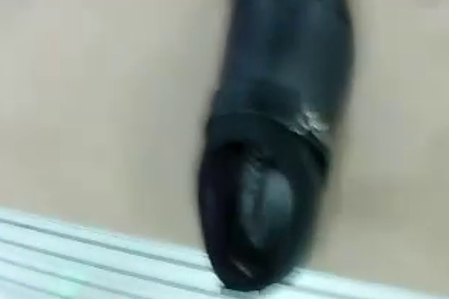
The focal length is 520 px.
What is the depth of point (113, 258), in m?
0.632
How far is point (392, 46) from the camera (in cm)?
33.8
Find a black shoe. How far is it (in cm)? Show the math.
Position in the image: (289, 53)
Edges: (217, 88), (340, 113)
Apparent size = sqrt((340 - 217)^2 + (113 - 88)^2) = 126 px
Real size: about 8.0 cm
Distance = focal length * real size / apparent size = 520 * 8.0 / 126 = 33.0 cm
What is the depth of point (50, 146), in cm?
44.5
